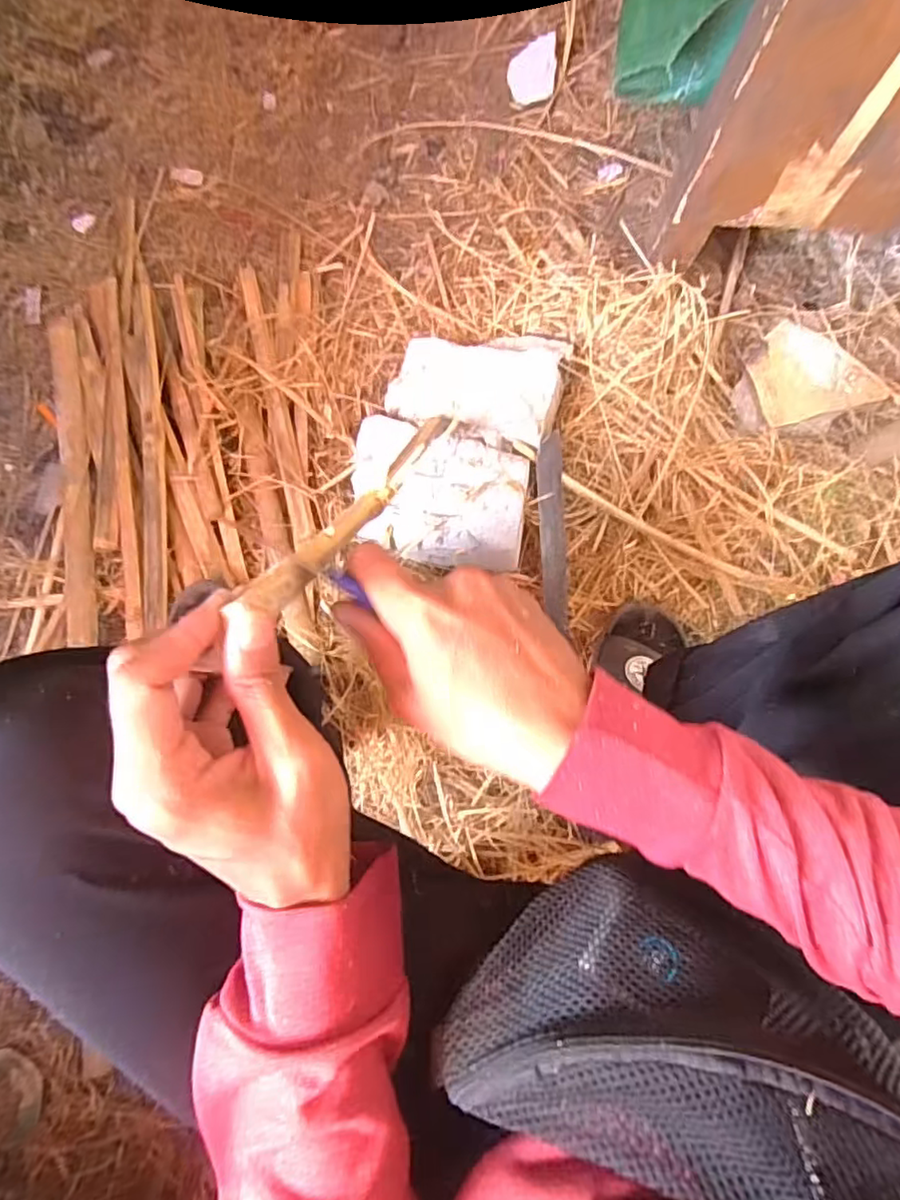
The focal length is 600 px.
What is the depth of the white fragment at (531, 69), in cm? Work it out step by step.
Endpoints: (538, 36), (538, 104)
Actual span ≈ 9.8 cm
Span in pixels = 104 − 36 = 68 px
Depth = focal length × actual span ÷ span in pixels = 600 × 9.8 ÷ 68 = 86.5 cm
